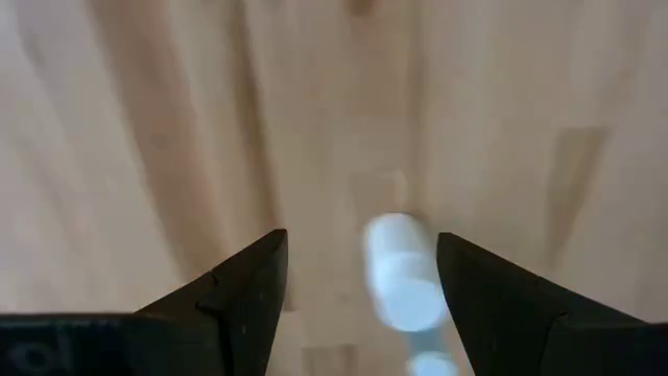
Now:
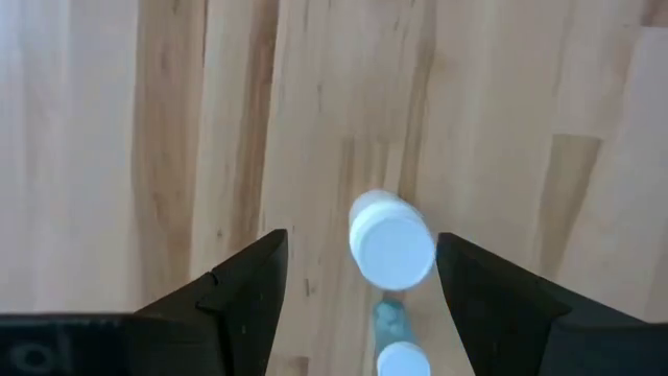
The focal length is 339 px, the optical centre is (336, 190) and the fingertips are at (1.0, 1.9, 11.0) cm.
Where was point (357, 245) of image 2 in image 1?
[382, 287]
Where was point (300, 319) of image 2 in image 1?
[340, 320]
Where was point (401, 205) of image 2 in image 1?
[411, 239]
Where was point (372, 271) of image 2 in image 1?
[395, 312]
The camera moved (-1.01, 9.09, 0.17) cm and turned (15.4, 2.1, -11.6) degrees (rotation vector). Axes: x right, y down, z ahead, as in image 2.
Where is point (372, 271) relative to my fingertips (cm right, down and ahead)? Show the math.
Match in image 1: (395, 312)
Lens distortion: small
Without the rotation = (395, 312) rotated by (-15.4, -2.1, 11.6) degrees = (351, 438)
Parallax in y = 438 - 271 = 167 px
Pixels from centre = 438 - 190 = 248 px
Depth = (focal length × move down - pixels from centre × move ahead) / parallax = (339 × 9.09 - 248 × 0.17) / 167 = (3081.51 - 42.16) / 167 = 3039.35 / 167 = 18.2 cm
Right of the camera = (x - centre x) × depth / focal length = (372 - 336) × 18.2 / 339 = 1.9 cm
Down from the camera = (y - centre y) × depth / focal length = (271 - 190) × 18.2 / 339 = 4.3 cm
From the fingertips = (right, down, depth) - fingertips = (1.9, 4.3, 18.2) - (1.0, 1.9, 11.0) = (0.9, 2.4, 7.2) cm
Would closing now pinch that exact spot? no
